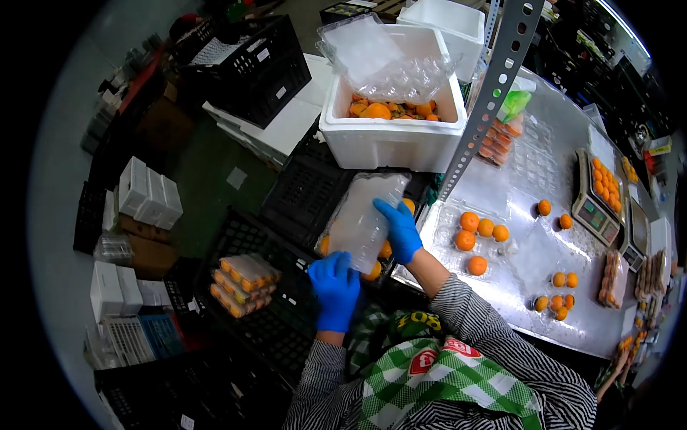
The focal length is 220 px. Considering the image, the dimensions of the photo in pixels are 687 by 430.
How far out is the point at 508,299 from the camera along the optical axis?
0.52 m

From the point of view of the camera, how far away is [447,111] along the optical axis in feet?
1.64

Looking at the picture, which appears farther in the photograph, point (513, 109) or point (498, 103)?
point (513, 109)

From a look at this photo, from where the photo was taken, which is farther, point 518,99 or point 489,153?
point 489,153

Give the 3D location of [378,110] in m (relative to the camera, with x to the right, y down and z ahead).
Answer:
(0.040, -0.217, 0.406)

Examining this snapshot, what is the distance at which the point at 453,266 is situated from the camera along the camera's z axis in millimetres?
543

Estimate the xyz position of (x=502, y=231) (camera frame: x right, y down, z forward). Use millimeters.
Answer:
(405, 38, 521)

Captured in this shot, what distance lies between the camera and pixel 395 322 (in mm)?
464

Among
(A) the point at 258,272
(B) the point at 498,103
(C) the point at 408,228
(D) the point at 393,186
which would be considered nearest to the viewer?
(B) the point at 498,103

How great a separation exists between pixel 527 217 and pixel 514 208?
6.8 cm

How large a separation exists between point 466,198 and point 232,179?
1.81 meters

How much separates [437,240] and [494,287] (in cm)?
23.5

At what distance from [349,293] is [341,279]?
0.113ft

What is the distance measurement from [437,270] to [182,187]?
98.96 inches

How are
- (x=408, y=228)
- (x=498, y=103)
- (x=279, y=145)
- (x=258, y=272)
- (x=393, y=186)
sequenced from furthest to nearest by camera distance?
(x=279, y=145)
(x=258, y=272)
(x=393, y=186)
(x=408, y=228)
(x=498, y=103)

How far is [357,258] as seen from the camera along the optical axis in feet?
1.27

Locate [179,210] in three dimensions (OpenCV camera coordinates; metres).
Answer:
(-1.808, -0.072, 1.661)

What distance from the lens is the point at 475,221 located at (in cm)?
53.2

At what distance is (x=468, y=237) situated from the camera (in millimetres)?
522

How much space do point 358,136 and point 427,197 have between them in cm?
26.5

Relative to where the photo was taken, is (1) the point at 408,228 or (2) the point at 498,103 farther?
(1) the point at 408,228

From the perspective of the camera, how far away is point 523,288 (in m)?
0.50

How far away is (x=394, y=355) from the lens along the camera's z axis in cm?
28.7
